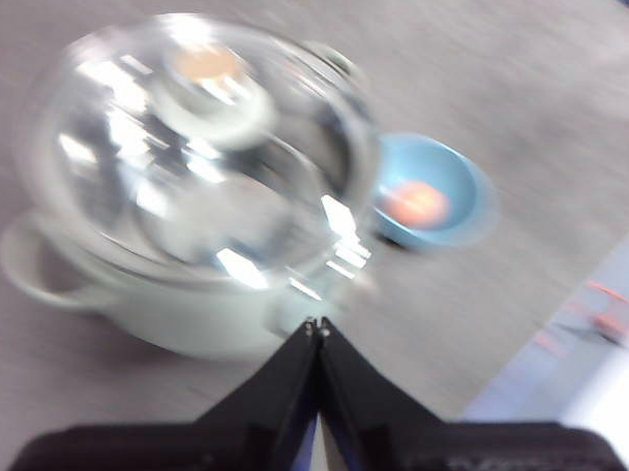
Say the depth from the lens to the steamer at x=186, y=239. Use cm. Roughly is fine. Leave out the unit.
37

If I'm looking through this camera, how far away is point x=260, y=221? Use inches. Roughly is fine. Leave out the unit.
16

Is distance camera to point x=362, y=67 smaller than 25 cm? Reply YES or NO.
NO

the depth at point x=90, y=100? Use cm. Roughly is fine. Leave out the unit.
36

